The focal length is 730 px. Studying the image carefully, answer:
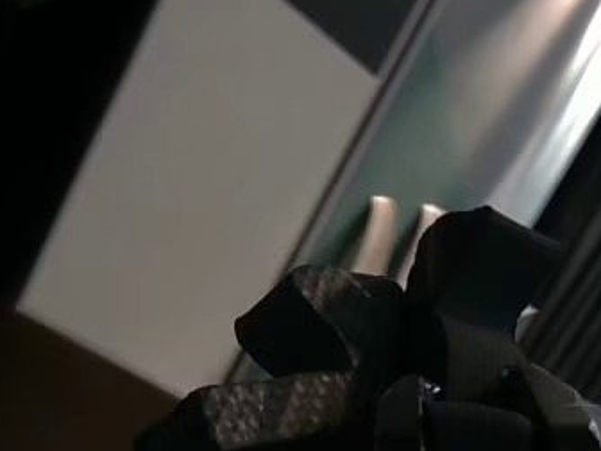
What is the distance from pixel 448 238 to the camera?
12.6 centimetres

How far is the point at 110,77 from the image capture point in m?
0.995

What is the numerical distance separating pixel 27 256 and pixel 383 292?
3.236 feet

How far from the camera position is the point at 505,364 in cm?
11.0

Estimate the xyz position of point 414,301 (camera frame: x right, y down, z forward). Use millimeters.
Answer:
(20, 13, 125)

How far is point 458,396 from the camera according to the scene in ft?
0.324

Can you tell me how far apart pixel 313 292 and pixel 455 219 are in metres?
0.028

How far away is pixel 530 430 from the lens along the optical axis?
0.085 meters

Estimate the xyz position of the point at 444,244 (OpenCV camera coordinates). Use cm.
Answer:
(2.5, 0.3, 12.5)

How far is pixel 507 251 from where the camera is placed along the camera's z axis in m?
0.121

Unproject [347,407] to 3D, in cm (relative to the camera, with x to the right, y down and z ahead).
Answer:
(0.7, 2.7, 10.8)

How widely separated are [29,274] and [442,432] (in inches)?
41.65

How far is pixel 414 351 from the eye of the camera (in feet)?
0.388

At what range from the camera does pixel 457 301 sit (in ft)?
0.388

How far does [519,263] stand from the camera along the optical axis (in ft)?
0.400
